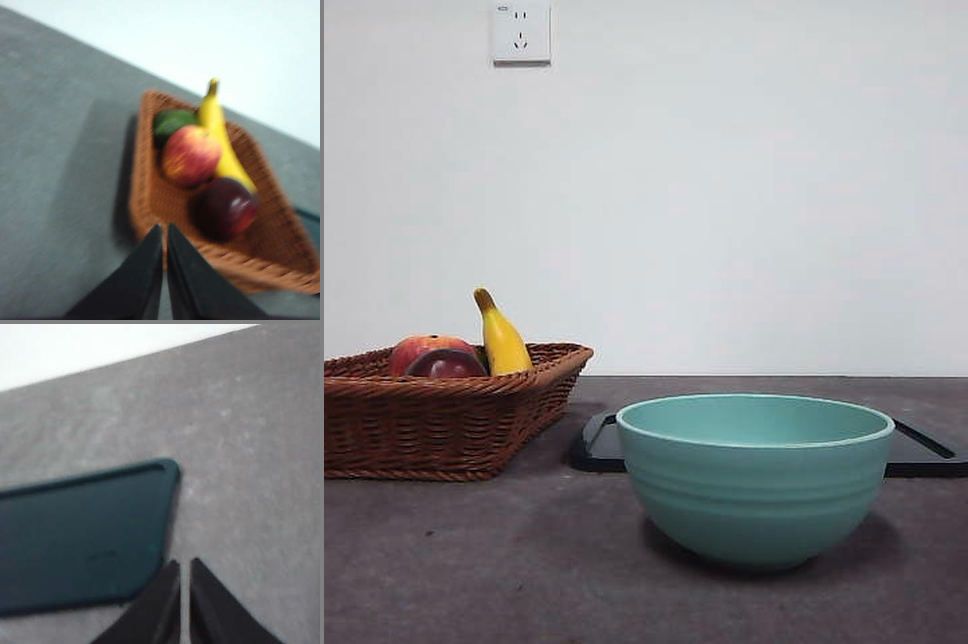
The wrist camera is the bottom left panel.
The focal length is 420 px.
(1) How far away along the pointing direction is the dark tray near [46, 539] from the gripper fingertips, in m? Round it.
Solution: 0.21 m.
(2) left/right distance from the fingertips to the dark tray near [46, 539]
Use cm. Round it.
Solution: 12 cm left.
